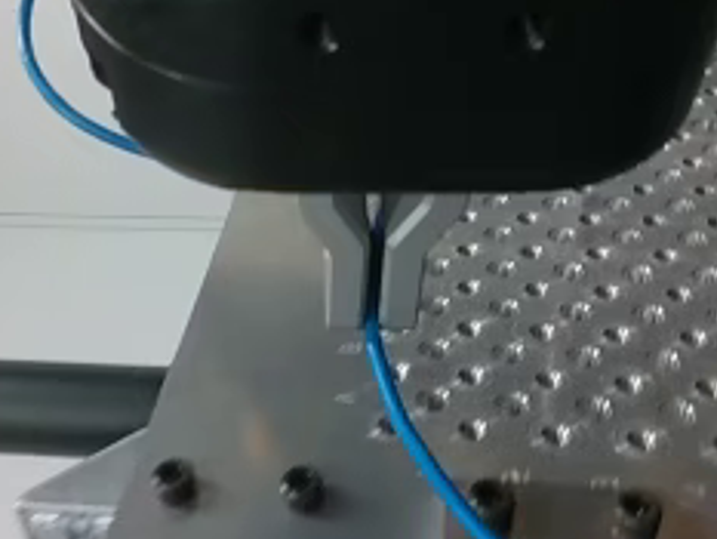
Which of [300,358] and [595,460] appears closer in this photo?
[595,460]

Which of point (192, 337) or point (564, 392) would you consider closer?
point (564, 392)

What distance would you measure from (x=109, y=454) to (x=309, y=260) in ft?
0.292

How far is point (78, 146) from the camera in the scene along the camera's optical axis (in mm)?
1477

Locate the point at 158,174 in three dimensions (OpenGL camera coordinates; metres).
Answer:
(-0.325, 0.155, -1.500)

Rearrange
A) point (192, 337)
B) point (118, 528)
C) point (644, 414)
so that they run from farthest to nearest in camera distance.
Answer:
point (192, 337), point (644, 414), point (118, 528)

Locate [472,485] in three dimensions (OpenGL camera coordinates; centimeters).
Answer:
(2.7, -5.1, -22.2)

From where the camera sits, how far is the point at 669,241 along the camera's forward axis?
11.99 inches

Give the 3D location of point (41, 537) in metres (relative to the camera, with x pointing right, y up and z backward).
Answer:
(-0.083, -0.070, -0.241)

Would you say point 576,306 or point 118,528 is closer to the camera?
point 118,528

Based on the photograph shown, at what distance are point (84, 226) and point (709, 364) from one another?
1.430 meters

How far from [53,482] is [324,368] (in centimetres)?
7.9

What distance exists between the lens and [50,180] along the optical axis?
1.517 meters

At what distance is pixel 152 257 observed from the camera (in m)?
1.495

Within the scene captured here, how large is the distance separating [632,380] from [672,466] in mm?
31

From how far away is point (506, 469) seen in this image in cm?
22.5

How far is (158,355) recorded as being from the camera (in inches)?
51.08

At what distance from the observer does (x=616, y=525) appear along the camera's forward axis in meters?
0.204

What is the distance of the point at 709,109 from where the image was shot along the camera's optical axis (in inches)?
14.99

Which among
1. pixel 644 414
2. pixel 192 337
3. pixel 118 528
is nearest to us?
pixel 118 528

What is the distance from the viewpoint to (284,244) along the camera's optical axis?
0.306 m

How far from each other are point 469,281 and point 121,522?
128 millimetres

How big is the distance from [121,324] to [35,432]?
1092 mm
